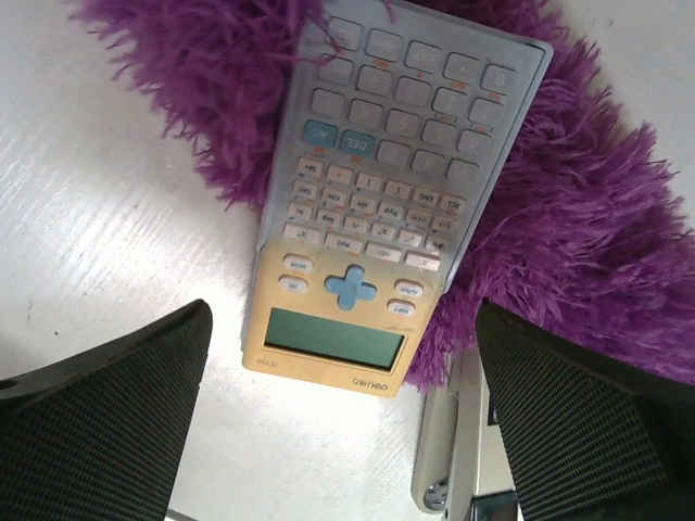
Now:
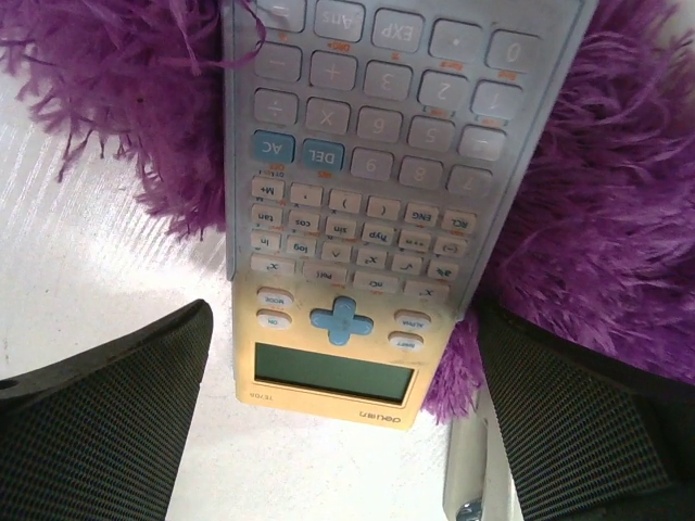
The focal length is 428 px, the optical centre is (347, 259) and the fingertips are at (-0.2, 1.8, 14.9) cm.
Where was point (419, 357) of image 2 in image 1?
[410, 324]
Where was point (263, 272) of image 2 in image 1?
[292, 239]
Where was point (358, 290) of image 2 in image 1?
[368, 258]
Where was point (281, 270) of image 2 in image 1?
[308, 238]
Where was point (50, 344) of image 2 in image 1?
[73, 307]
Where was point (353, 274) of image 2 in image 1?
[366, 243]
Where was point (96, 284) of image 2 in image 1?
[126, 253]
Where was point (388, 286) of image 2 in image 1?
[393, 255]
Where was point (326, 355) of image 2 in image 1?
[331, 321]
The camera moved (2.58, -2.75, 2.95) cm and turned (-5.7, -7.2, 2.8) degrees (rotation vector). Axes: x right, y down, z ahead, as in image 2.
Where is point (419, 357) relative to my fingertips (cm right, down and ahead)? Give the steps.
In image 1: (410, 324)
Lens distortion: small
Corrected for the turn = (410, 324) rotated by (5.7, 7.2, -2.8) degrees = (468, 278)
Parallax in y = 278 − 357 = -79 px
Pixels from centre = 278 − 259 = 19 px
Depth = (focal length × move down − pixels from centre × move ahead) ÷ parallax = (428 × (-2.75) − 19 × 2.95) ÷ (-79) = (-1177 − 56.05) ÷ (-79) = -1233.05 ÷ (-79) = 15.6 cm
Right of the camera = (x − centre x) × depth ÷ focal length = (419 − 347) × 15.6 ÷ 428 = 2.6 cm
Down from the camera = (y − centre y) × depth ÷ focal length = (357 − 259) × 15.6 ÷ 428 = 3.6 cm
Offset = (right, down, depth) − fingertips = (2.6, 3.6, 15.6) − (-0.2, 1.8, 14.9) = (2.8, 1.8, 0.7) cm
If I closed now, would that point be between the fingertips? maybe
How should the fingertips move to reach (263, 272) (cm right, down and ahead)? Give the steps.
In image 1: (292, 239)
Lens distortion: small
Corrected for the turn = (292, 239) rotated by (5.7, 7.2, -2.8) degrees = (344, 198)
Parallax in x = 344 − 263 = 81 px
Pixels from centre = 344 − 347 = -3 px
Depth = (focal length × move right − pixels from centre × move ahead) ÷ parallax = (428 × 2.58 − (-3) × 2.95) ÷ 81 = (1104.24 − (-8.85)) ÷ 81 = 1113.09 ÷ 81 = 13.7 cm
Right of the camera = (x − centre x) × depth ÷ focal length = (263 − 347) × 13.7 ÷ 428 = -2.7 cm
Down from the camera = (y − centre y) × depth ÷ focal length = (272 − 259) × 13.7 ÷ 428 = 0.4 cm
Offset = (right, down, depth) − fingertips = (-2.7, 0.4, 13.7) − (-0.2, 1.8, 14.9) = (-2.5, -1.4, -1.2) cm
If I closed now, would that point be between the fingertips? no
